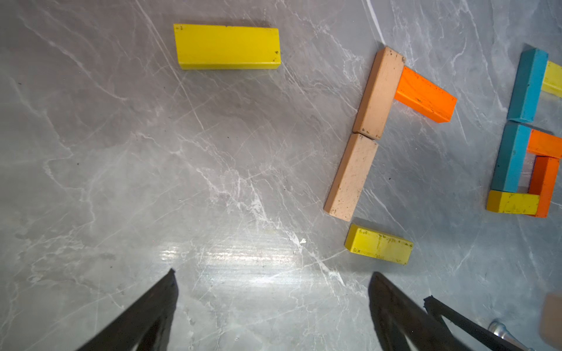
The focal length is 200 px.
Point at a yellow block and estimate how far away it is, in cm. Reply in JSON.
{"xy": [209, 46], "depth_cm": 16.8}
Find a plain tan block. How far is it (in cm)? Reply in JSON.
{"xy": [360, 152], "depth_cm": 21.5}
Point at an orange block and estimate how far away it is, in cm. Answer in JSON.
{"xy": [418, 93], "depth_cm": 22.4}
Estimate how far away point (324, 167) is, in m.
0.222
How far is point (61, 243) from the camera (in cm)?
16.8
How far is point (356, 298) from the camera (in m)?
0.255
